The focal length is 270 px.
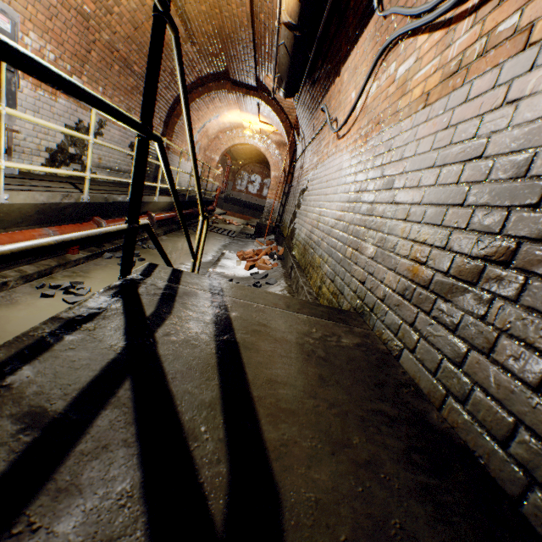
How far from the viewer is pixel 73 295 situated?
3.04 metres

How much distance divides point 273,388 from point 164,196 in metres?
6.74

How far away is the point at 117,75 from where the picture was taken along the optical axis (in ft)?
18.9

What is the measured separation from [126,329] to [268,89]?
938 cm

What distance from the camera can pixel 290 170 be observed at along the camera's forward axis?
9508 mm

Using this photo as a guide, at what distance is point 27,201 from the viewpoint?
9.34ft

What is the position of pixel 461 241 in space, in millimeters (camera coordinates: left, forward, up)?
(-746, 1063, 115)

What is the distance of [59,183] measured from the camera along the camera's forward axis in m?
4.10

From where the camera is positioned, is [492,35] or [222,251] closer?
[492,35]

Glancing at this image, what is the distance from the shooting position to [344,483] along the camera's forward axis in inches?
24.2

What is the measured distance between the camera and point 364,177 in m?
2.31

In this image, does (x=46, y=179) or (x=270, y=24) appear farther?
(x=270, y=24)

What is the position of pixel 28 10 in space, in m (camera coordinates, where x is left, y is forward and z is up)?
(3.26, 3.65, 3.50)

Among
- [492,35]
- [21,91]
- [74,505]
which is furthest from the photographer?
[21,91]

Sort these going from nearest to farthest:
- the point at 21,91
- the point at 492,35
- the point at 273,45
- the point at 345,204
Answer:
the point at 492,35 < the point at 345,204 < the point at 21,91 < the point at 273,45

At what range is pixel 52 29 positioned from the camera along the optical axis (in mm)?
4062

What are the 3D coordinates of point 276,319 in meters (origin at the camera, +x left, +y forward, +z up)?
(-0.03, 1.38, -0.25)

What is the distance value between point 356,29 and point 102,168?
5836 millimetres

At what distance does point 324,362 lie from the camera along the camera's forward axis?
110cm

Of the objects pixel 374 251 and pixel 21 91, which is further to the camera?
pixel 21 91

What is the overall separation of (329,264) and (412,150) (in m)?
1.32

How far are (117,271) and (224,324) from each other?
3512mm

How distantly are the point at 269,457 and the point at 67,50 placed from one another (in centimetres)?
647
